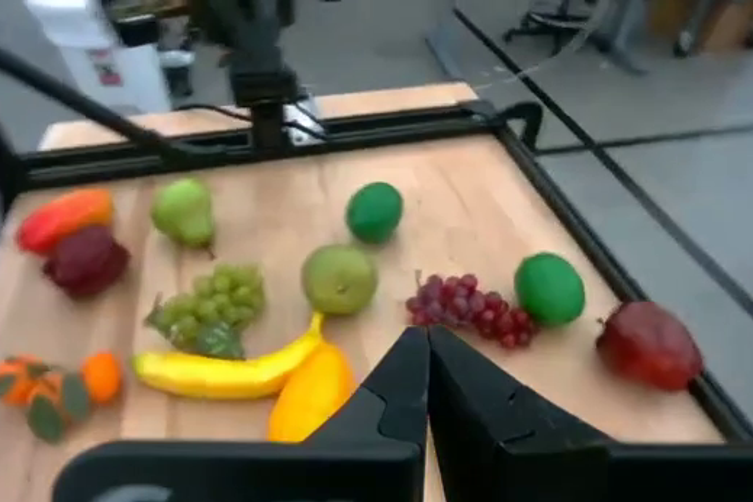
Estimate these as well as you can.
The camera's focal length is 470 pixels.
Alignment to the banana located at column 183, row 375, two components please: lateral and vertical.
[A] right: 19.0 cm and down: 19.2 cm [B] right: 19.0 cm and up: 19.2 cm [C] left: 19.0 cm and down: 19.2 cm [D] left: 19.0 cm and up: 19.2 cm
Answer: C
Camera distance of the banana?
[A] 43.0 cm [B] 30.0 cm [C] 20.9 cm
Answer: A
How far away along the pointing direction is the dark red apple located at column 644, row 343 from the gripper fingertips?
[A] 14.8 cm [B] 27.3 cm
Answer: B
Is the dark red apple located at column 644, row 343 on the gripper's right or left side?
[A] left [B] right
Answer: B
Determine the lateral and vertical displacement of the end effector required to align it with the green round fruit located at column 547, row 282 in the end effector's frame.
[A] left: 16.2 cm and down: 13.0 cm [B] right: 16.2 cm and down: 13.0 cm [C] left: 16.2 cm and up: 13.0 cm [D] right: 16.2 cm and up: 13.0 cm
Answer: B
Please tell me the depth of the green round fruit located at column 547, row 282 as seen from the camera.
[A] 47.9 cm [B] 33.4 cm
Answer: A
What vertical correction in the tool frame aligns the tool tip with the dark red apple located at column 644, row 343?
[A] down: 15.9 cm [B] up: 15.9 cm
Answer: A
